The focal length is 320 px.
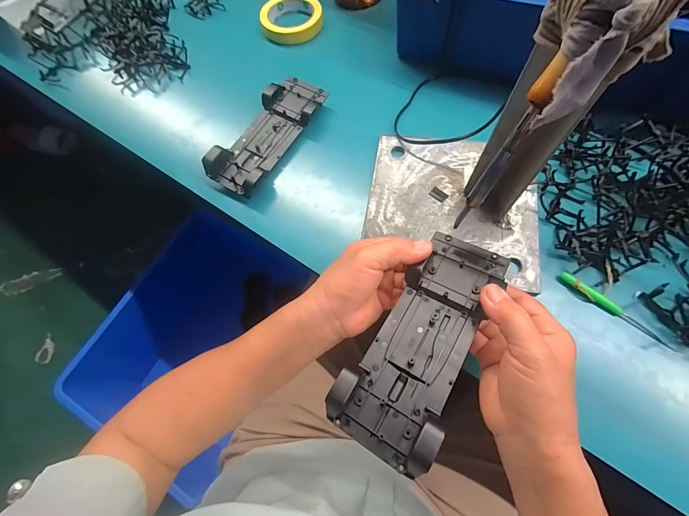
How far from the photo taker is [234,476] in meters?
0.395

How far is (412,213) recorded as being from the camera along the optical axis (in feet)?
1.241

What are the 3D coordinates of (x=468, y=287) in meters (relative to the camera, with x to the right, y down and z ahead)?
(0.108, 0.025, 0.278)

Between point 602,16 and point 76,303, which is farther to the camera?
point 76,303

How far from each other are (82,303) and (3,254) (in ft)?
0.945

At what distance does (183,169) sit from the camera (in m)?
0.433

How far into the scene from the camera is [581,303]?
335 mm

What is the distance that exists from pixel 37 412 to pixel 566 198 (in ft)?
4.996

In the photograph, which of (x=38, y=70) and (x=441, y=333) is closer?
(x=441, y=333)

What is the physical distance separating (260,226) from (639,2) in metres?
0.352

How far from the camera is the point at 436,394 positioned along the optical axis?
0.239m

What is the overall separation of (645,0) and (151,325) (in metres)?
1.042

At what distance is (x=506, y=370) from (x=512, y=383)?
0.035 ft

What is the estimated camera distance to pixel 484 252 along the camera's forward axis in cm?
29.4

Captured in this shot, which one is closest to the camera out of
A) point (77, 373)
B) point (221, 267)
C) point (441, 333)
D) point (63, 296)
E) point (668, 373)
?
point (441, 333)

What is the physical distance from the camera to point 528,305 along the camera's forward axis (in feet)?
0.867

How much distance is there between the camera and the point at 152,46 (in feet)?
1.700

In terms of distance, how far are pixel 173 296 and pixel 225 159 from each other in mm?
652

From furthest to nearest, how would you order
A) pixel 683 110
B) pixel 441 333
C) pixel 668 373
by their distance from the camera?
pixel 683 110 > pixel 668 373 > pixel 441 333

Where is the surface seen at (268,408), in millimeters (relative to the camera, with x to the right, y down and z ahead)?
(-120, 237, 501)

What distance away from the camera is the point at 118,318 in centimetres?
82.2

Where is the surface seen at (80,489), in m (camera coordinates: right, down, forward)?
(-0.194, 0.170, 0.234)

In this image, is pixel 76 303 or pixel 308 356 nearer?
pixel 308 356
